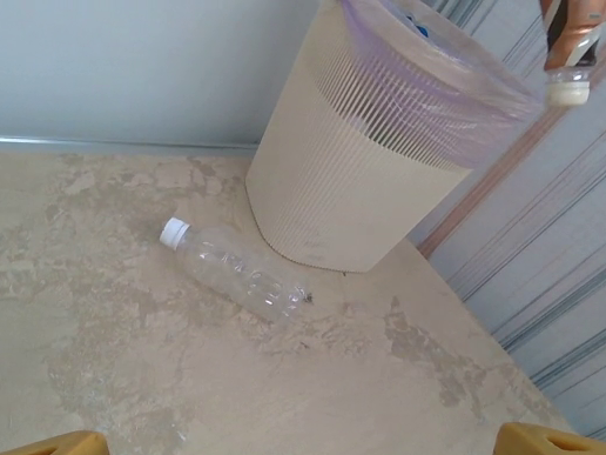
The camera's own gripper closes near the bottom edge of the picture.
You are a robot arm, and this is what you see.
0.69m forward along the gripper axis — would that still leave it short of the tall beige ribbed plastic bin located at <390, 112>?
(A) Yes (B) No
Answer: B
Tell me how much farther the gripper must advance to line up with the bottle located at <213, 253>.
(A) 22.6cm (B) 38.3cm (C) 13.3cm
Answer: B
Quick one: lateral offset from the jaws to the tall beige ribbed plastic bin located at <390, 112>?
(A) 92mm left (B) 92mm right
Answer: B
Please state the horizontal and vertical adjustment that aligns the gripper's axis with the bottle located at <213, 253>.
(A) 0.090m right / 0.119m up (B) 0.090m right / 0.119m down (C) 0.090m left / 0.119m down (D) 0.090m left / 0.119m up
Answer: C
